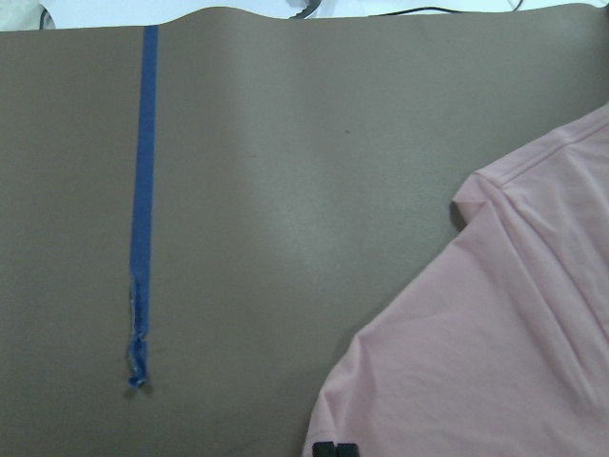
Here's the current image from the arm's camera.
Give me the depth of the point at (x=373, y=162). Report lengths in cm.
26.4 centimetres
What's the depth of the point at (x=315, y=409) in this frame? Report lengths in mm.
185 millimetres
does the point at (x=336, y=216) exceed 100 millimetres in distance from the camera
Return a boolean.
True
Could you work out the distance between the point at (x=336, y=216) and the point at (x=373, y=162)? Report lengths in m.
0.046 metres
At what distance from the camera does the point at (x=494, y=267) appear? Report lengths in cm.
23.0 centimetres
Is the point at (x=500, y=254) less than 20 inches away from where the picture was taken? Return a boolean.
True
